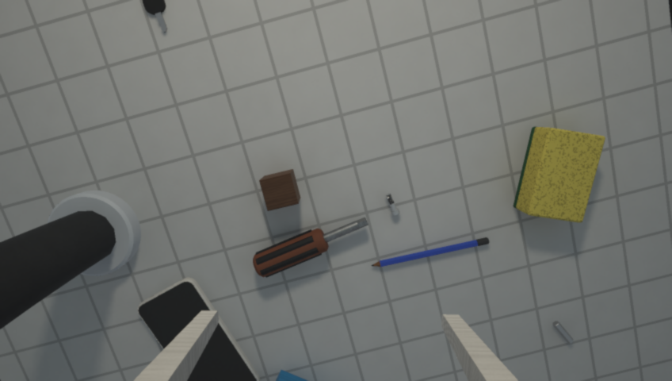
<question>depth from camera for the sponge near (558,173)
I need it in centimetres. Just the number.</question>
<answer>39.8</answer>
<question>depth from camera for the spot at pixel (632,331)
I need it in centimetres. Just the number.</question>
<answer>47.2</answer>
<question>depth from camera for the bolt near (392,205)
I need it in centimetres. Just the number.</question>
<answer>43.1</answer>
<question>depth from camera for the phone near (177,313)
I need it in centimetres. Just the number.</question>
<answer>44.9</answer>
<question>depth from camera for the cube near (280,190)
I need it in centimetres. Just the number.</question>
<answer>40.1</answer>
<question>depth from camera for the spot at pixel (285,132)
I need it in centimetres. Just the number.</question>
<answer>42.2</answer>
